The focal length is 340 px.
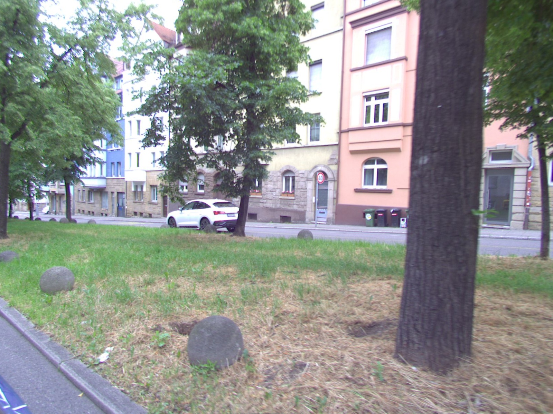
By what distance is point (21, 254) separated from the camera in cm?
809

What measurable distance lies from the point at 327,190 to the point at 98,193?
108 feet

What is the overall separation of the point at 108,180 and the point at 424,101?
43189 mm

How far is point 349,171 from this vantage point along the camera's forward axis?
19605 mm

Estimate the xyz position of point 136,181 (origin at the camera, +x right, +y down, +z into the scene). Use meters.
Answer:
(-14.79, -2.56, 35.78)

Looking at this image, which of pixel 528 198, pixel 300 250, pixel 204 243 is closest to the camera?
pixel 300 250

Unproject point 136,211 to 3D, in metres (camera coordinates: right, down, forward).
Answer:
(-14.72, 0.44, 35.72)

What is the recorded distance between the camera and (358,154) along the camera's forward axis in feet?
63.0

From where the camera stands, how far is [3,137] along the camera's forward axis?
977 cm

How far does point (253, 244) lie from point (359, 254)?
3147mm

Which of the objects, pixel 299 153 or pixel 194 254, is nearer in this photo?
pixel 194 254

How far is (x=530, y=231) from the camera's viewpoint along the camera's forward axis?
13455 millimetres

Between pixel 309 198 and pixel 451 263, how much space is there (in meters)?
15.6

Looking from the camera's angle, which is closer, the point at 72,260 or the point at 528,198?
the point at 72,260

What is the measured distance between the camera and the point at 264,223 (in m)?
23.0

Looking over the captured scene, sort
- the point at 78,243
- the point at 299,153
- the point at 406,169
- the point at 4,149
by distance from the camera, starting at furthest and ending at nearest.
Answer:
the point at 299,153 > the point at 406,169 > the point at 4,149 > the point at 78,243

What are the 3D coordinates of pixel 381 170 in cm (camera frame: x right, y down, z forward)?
(575, -194, 1909)

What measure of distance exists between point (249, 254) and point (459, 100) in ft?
17.0

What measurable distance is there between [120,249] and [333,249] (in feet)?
15.6

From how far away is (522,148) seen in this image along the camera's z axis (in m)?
14.5

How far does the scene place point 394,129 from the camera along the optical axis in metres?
17.6

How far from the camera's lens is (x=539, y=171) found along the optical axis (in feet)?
46.4
